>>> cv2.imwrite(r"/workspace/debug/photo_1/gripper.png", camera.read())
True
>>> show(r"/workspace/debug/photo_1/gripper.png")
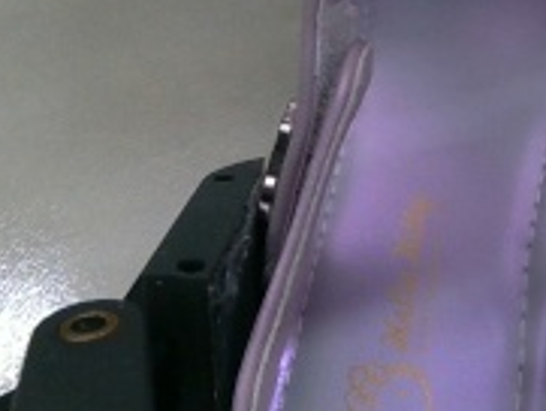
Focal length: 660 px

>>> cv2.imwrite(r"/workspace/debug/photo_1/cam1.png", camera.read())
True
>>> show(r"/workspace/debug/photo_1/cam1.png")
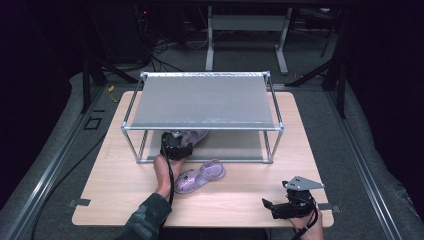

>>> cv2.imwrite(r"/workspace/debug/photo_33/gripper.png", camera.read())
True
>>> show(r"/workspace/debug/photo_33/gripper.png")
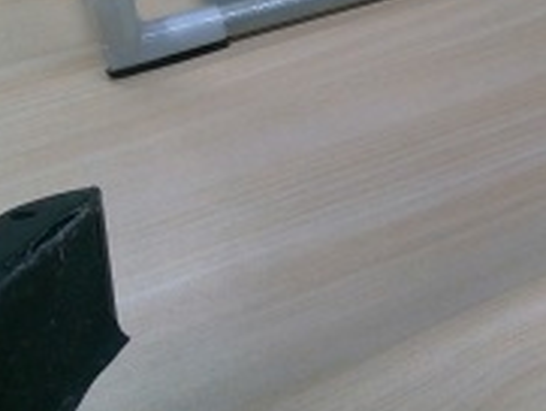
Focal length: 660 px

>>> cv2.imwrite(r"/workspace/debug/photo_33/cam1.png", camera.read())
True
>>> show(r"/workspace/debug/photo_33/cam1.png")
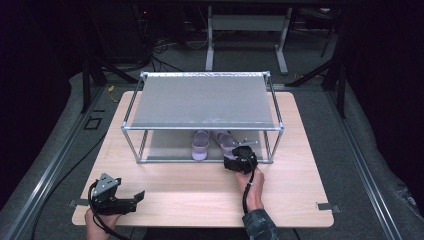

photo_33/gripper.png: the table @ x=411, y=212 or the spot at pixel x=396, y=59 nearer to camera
I'd say the table @ x=411, y=212.
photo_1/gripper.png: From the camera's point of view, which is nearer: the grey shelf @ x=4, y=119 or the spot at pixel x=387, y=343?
The spot at pixel x=387, y=343, by the look of it.
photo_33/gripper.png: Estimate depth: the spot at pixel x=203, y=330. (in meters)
Somewhere near 0.158 meters.
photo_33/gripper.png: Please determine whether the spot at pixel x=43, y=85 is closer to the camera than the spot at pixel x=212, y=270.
nope
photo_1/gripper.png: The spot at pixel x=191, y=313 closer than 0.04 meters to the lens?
nope
